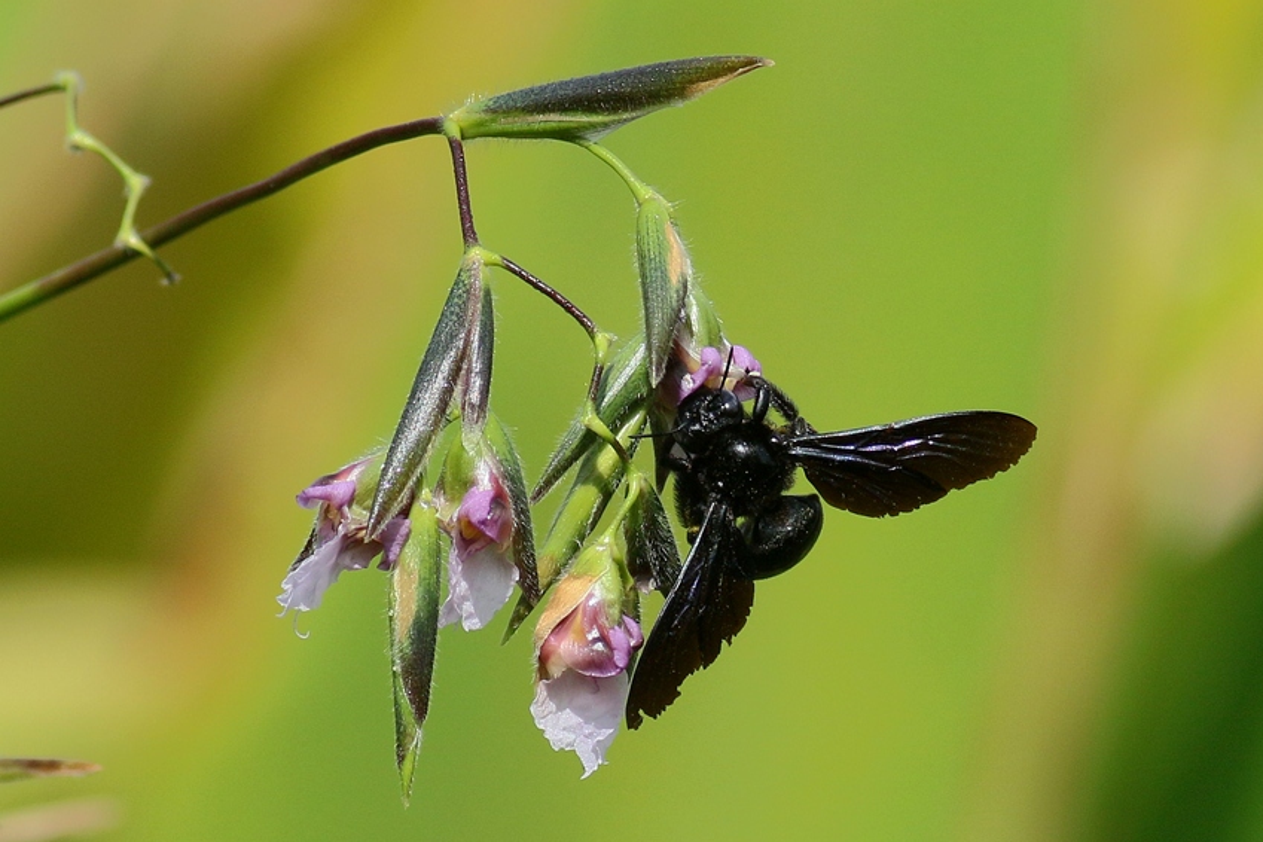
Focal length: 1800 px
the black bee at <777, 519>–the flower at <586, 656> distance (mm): 19
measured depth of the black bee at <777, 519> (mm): 144
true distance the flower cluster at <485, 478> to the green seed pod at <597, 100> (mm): 31
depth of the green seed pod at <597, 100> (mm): 141
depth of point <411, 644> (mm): 134
